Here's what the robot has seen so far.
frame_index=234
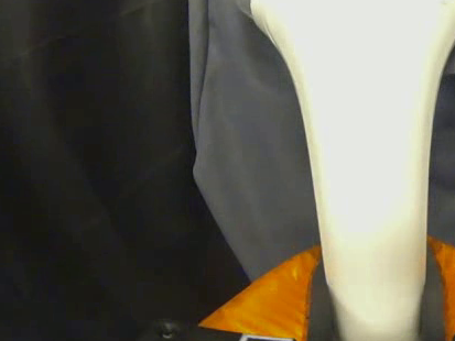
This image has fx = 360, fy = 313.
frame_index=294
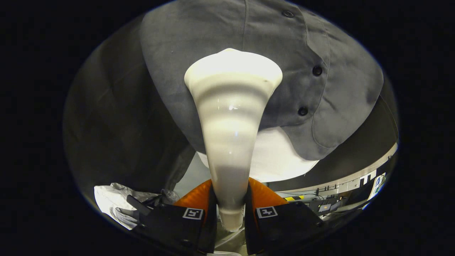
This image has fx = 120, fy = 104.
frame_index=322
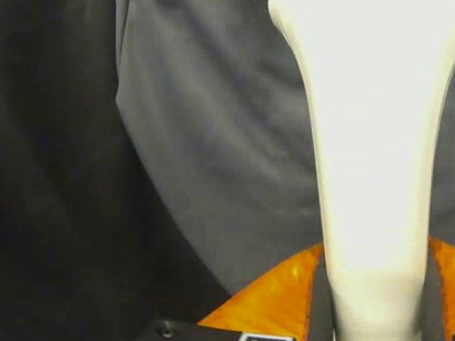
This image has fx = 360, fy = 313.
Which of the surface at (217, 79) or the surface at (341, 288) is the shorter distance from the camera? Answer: The surface at (341, 288)
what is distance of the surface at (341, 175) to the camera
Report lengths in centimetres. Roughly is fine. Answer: 10 centimeters
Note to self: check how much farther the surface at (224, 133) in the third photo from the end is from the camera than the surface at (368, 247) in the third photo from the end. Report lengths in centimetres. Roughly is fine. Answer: 19 centimeters
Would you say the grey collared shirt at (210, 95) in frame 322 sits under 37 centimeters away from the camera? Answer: Yes
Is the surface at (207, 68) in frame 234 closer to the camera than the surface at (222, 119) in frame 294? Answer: No
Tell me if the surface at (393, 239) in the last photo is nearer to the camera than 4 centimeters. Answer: No
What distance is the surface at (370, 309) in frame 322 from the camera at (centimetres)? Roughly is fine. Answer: 10 centimeters
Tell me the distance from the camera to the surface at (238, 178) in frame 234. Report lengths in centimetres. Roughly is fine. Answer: 30 centimeters
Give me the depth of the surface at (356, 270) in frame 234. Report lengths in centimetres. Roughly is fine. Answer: 11 centimeters
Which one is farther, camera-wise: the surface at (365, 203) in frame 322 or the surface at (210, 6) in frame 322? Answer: The surface at (210, 6) in frame 322
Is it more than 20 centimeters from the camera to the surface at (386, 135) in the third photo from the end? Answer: No
